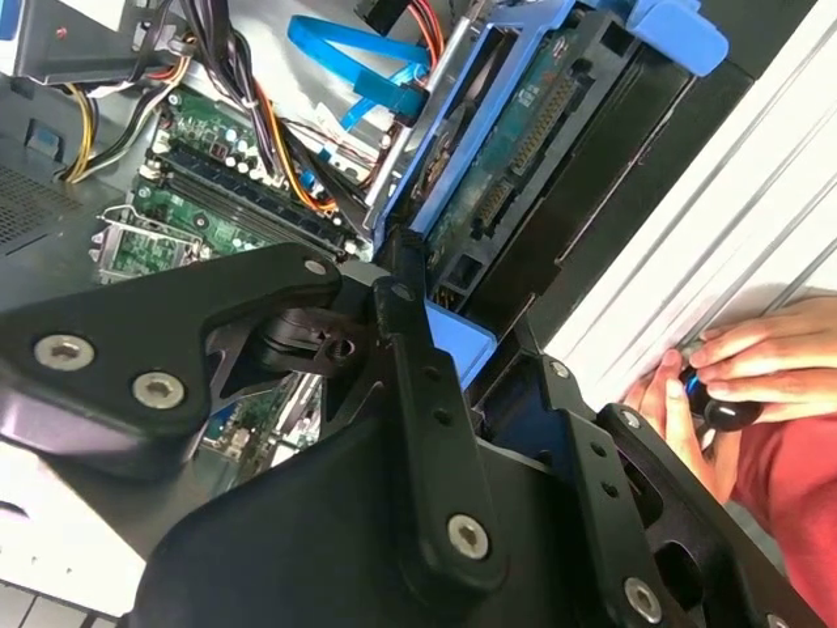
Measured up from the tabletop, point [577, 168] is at 268mm.
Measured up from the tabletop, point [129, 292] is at 317mm.
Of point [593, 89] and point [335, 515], point [593, 89] is lower.
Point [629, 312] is 0mm above the tabletop.
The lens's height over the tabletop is 386mm.
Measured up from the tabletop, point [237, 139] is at 23mm.
